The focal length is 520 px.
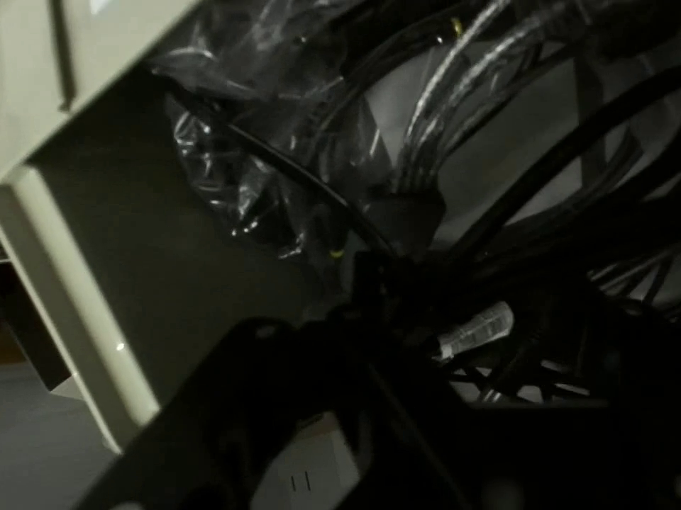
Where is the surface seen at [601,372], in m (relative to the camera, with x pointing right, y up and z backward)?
(0.066, -0.030, -0.127)

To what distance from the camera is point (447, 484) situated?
0.07m

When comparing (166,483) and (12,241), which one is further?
(12,241)

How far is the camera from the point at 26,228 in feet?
0.54

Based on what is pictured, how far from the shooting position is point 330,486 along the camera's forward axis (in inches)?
19.62

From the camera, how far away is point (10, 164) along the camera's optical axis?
154 mm

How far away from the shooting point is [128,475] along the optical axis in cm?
7.8

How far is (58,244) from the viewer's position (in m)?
0.16

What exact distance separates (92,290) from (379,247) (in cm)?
8.7

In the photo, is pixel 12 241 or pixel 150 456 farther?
pixel 12 241

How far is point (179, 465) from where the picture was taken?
0.261 ft

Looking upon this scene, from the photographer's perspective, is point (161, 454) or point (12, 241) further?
point (12, 241)

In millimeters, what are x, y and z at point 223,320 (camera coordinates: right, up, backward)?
(-42, -24, -193)

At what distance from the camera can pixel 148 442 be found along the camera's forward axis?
0.277 feet

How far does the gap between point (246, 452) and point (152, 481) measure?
0.071ft

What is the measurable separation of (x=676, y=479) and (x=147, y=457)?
2.94 inches
